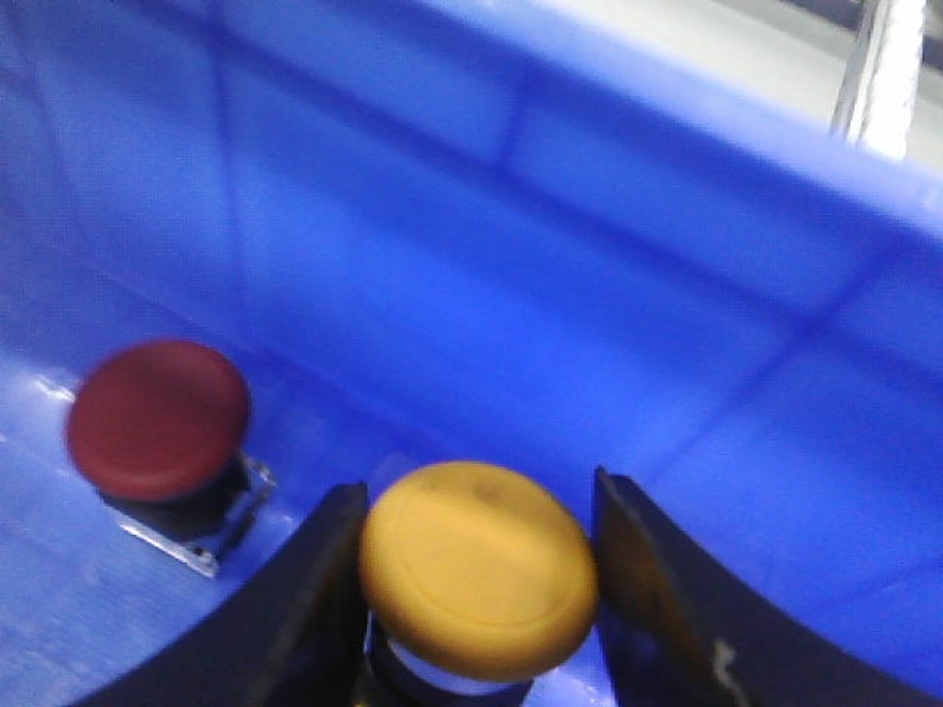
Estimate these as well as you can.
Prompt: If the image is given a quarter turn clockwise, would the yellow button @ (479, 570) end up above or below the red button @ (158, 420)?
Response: below

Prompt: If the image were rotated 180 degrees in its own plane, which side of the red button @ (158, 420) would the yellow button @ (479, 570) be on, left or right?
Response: left

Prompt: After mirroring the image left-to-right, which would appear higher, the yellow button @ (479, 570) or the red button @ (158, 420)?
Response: the red button

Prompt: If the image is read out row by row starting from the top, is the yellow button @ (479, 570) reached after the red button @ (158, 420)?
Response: yes

